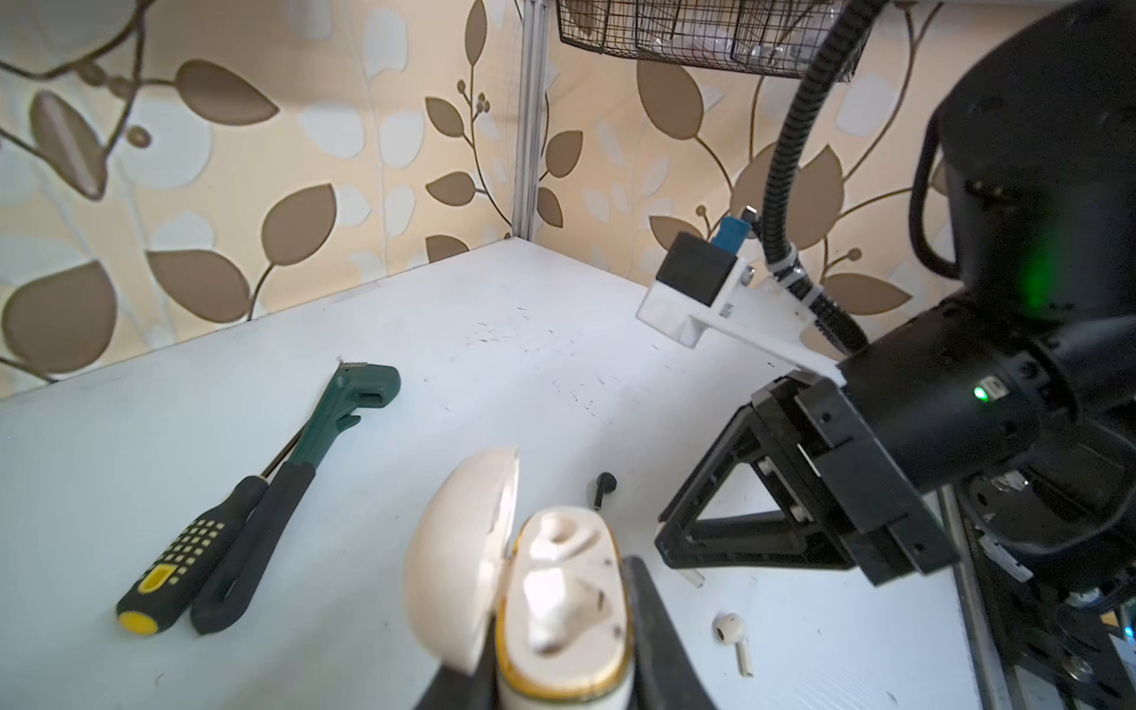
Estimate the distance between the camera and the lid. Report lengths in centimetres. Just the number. 7.0
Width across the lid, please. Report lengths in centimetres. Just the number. 1.7
